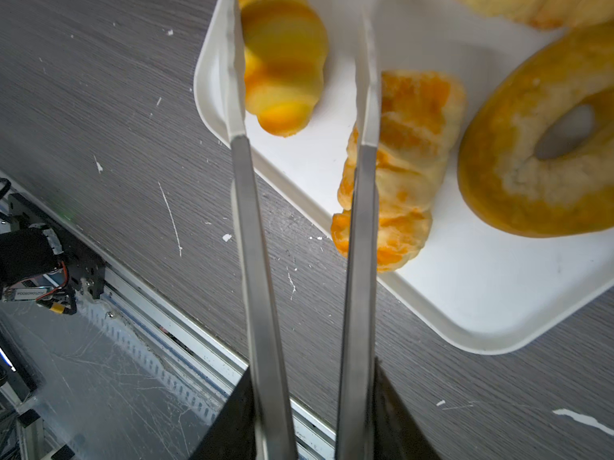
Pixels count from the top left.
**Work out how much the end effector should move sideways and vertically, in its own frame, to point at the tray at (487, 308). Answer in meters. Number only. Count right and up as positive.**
(0.12, -0.05)

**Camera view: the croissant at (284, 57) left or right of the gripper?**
left

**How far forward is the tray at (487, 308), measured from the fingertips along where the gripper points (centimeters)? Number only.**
8

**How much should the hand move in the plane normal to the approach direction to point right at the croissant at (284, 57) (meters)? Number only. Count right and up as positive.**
(-0.01, 0.10)

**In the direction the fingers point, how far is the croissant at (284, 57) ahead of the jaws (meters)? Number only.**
0.11

